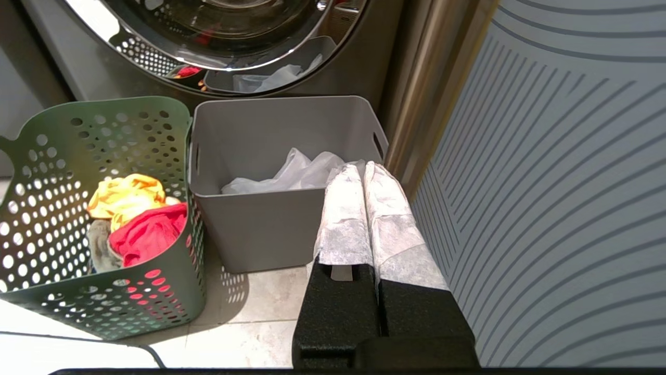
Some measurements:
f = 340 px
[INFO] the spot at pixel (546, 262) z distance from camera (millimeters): 236
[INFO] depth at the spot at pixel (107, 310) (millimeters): 503
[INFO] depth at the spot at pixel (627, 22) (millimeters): 182
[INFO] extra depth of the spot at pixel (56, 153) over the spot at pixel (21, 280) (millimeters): 127
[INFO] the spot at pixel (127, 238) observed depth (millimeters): 602
